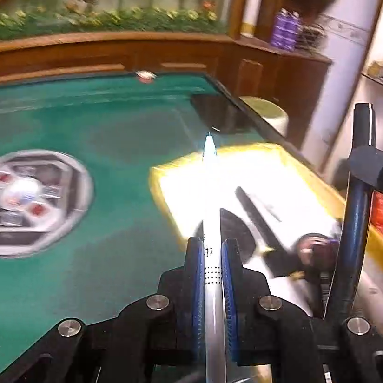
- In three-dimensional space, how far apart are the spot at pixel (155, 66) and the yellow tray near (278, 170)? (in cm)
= 112.0
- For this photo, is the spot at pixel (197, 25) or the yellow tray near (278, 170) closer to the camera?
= yellow tray near (278, 170)
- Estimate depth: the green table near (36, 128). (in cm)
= 43.1
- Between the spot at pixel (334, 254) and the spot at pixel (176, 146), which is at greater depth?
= spot at pixel (176, 146)
